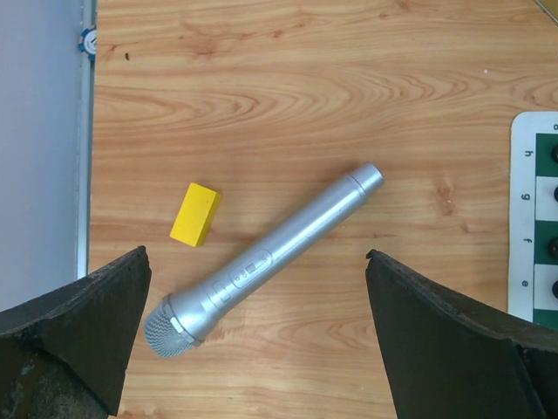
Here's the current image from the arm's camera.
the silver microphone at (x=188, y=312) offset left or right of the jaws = Left by 5.6 cm.
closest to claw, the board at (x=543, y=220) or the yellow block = The yellow block.
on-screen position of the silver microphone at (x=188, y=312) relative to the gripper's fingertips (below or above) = Below.
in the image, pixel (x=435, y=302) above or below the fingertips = Below.
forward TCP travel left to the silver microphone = 4.6 cm.
